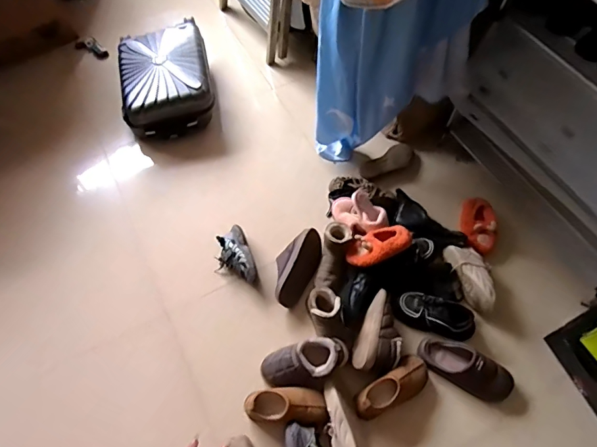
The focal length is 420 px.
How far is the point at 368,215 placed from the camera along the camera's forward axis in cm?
151.8

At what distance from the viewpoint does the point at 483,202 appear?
5.345 feet

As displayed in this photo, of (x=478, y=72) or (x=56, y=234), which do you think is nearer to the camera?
(x=478, y=72)

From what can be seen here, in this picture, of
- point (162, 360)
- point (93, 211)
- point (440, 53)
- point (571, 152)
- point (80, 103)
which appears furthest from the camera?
point (80, 103)

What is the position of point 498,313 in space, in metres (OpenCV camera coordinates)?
(0.695, 0.312, 1.467)

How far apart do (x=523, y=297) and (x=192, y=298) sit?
117.7 cm

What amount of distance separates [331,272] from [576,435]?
3.192 ft

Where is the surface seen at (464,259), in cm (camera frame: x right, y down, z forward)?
(58.2, 12.8, 148.2)

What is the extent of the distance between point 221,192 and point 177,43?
690 millimetres

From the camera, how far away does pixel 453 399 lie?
4.285 ft

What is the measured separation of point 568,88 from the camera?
3.777 feet

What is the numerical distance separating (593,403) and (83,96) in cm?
245.2

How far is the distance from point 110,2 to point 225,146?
1078 millimetres

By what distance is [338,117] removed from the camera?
1591 millimetres

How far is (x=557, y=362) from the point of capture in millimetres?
1379

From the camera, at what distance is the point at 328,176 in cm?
197.3

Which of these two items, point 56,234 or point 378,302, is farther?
point 56,234

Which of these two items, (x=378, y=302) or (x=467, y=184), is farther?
(x=467, y=184)

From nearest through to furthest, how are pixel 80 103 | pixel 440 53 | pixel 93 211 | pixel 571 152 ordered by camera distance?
pixel 571 152 → pixel 440 53 → pixel 93 211 → pixel 80 103

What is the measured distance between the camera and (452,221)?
73.32 inches

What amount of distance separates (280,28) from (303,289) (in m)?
1.20

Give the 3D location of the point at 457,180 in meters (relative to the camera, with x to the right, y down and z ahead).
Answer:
(0.690, -0.187, 1.835)

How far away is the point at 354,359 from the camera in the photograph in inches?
51.58
